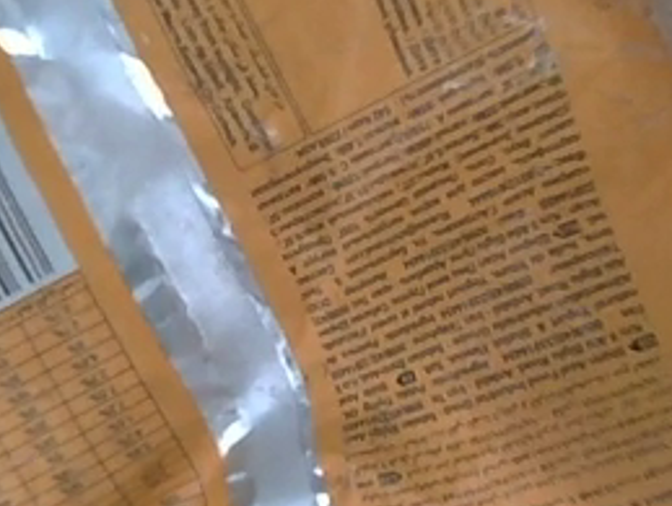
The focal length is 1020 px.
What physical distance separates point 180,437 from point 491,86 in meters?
0.066

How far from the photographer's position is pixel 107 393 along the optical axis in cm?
14.8

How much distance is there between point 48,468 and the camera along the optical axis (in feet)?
0.493

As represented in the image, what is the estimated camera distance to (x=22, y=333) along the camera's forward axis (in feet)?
0.484

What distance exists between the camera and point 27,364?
5.82 inches

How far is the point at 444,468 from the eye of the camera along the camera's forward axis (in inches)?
5.55

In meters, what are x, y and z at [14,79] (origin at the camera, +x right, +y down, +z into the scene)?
(-0.046, -0.024, 0.147)

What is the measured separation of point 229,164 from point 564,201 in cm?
4.6

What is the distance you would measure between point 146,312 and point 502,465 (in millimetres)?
55

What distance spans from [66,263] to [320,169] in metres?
0.039

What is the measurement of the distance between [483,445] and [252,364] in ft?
0.115

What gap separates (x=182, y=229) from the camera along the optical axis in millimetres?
147

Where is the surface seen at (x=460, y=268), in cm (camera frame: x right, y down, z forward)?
(1.7, 0.2, 13.9)

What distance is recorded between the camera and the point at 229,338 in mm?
148

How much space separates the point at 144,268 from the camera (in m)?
0.147

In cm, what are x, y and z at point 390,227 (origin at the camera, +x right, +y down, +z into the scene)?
(0.7, -0.3, 14.2)

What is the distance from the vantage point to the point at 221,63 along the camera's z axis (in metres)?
0.144
